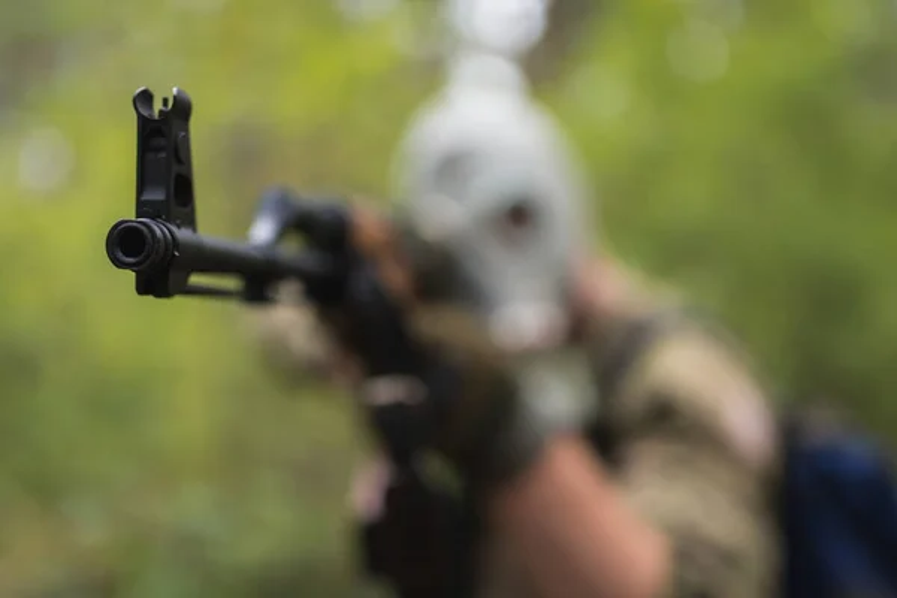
Depth of the gas mask at (498, 204) from the viewer? I need it in m.
=> 1.45 m.
How far is the rifle barrel at (199, 253) away from point (250, 118)? I need it in m.
=> 0.82 m.
Could you estimate how far point (482, 202) is from the camera? I need it in m.
=> 1.45 m.
